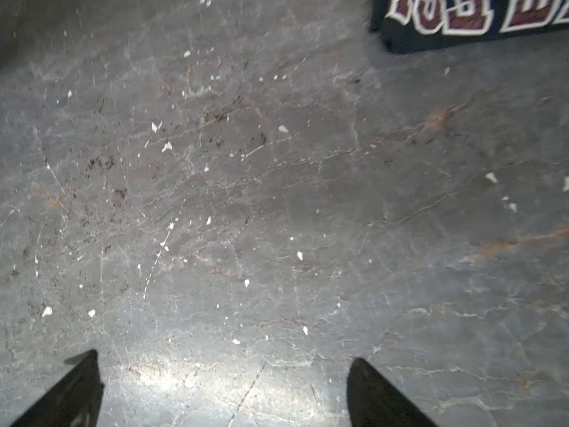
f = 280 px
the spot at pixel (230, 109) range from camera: 25 cm
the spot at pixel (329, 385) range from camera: 23 cm
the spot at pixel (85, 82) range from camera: 26 cm
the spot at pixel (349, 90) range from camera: 26 cm
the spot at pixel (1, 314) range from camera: 24 cm
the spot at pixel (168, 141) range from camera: 25 cm
